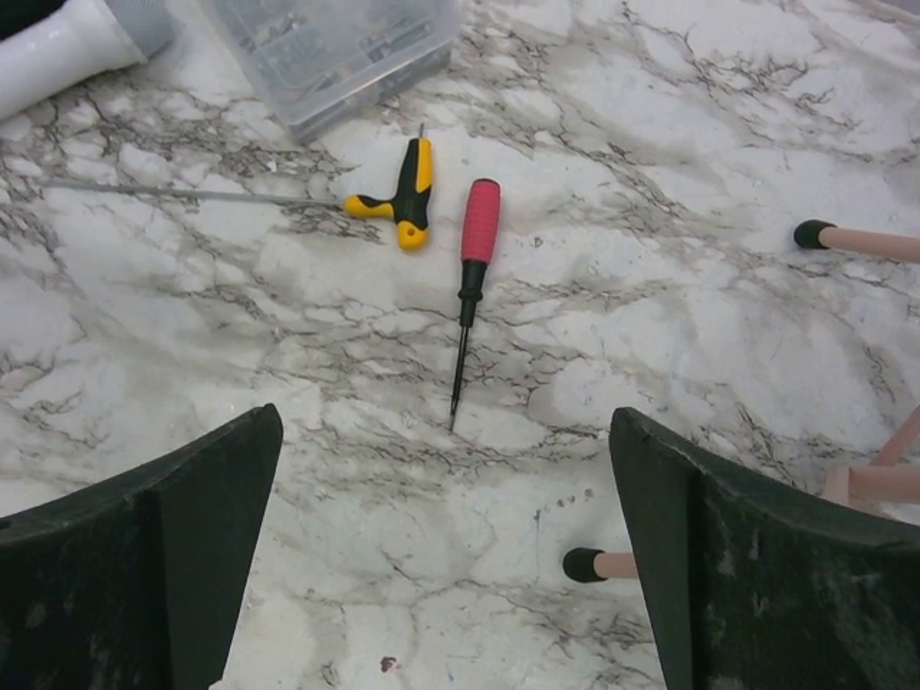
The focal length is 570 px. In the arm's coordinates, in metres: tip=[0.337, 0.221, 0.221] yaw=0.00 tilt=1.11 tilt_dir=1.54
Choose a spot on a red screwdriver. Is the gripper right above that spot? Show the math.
Red screwdriver: pixel (483, 207)
Where the gripper would land: (435, 459)
Gap right in the picture ~ 0.030 m
Gap up in the picture ~ 0.156 m
Picture right, in the arm's axes = (cos(yaw), sin(yaw)) = (cos(0.00), sin(0.00)) = (1.000, 0.000)
Picture up, in the arm's axes = (-sin(yaw), cos(yaw)) = (0.000, 1.000)
Move = gap right * picture right + gap up * picture up = 0.030 * (1.000, 0.000) + 0.156 * (0.000, 1.000) = (0.030, 0.156) m
Goal = tip + move = (0.337, 0.221) + (0.030, 0.156) = (0.367, 0.377) m
Distance to move = sqrt(0.030**2 + 0.156**2) = 0.159 m
Lined up (within 0.02 m)? 0.159 >= 0.02, so no
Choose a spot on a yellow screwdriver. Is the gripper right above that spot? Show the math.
Yellow screwdriver: pixel (407, 209)
Where the gripper would land: (435, 459)
Gap right in the picture ~ -0.019 m
Gap up in the picture ~ 0.157 m
Picture right, in the arm's axes = (cos(yaw), sin(yaw)) = (cos(0.00), sin(0.00)) = (1.000, 0.000)
Picture up, in the arm's axes = (-sin(yaw), cos(yaw)) = (0.000, 1.000)
Move = gap right * picture right + gap up * picture up = -0.019 * (1.000, 0.000) + 0.157 * (0.000, 1.000) = (-0.019, 0.157) m
Goal = tip + move = (0.337, 0.221) + (-0.019, 0.157) = (0.318, 0.378) m
Distance to move = sqrt((-0.019)**2 + 0.157**2) = 0.158 m
Lined up (within 0.02 m)? 0.158 >= 0.02, so no
